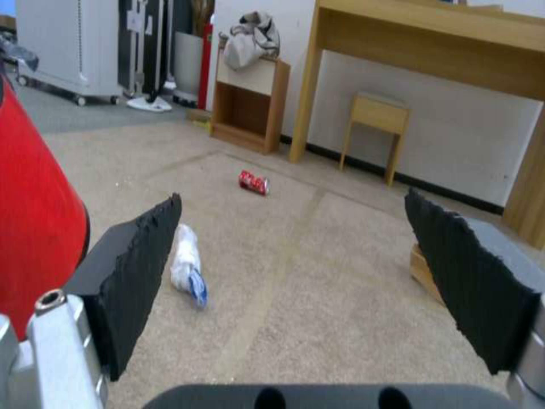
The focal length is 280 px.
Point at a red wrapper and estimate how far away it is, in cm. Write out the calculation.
Location: (258, 185)
Edges: (238, 177), (269, 188)
Size in the image = √((269 − 238)² + (188 − 177)²) = 33 px
Real size ≈ 13.4 cm
Distance = focal length × real size / size in the image = 280 × 13.4 / 33 = 113.7 cm
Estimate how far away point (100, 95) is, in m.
1.853
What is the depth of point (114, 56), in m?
1.909
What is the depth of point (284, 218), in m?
1.021
